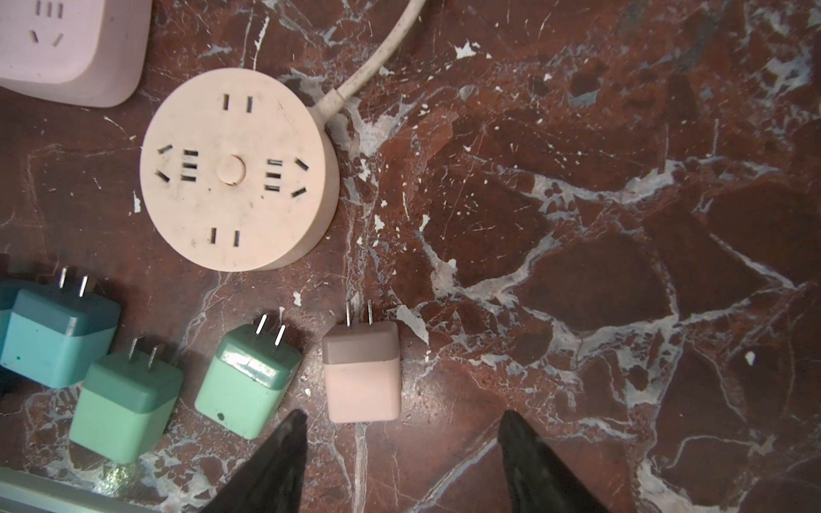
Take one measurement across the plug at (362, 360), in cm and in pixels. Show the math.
Real size: about 4.2 cm
Edge pixels: (323, 363), (399, 359)
Size in the image = sqrt((399 - 323)^2 + (363 - 359)^2) = 76 px
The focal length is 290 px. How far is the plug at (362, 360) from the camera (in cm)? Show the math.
Distance = focal length * real size / size in the image = 290 * 4.2 / 76 = 16.0 cm
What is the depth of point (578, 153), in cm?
17.5
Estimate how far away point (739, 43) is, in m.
0.170
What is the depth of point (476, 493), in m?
0.181
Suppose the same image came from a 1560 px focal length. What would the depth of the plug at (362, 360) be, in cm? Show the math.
Distance = focal length * real size / size in the image = 1560 * 4.2 / 76 = 86.2 cm
